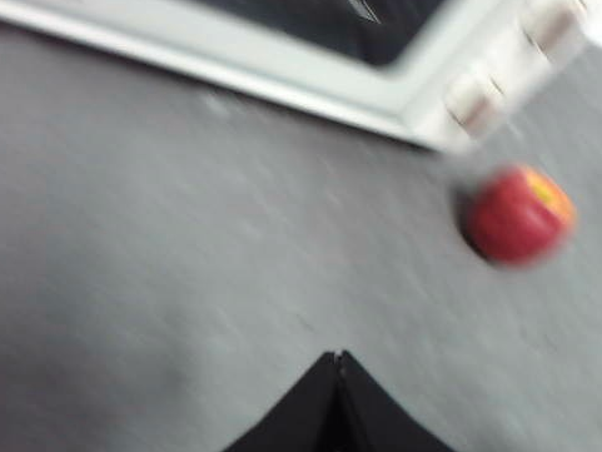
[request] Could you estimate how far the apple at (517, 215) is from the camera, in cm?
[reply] ~41.7 cm
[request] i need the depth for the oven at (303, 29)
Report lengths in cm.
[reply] ~35.2 cm
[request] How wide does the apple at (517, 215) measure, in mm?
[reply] ~74 mm
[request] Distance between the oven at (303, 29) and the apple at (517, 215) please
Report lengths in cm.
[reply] ~20.0 cm
